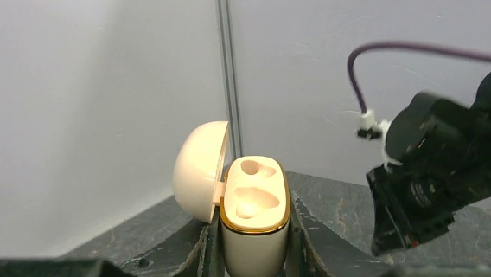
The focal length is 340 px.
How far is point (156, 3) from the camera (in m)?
0.744
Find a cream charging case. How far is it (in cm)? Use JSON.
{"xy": [251, 196], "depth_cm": 11.2}
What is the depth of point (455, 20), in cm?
63.7
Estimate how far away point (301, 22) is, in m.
0.810
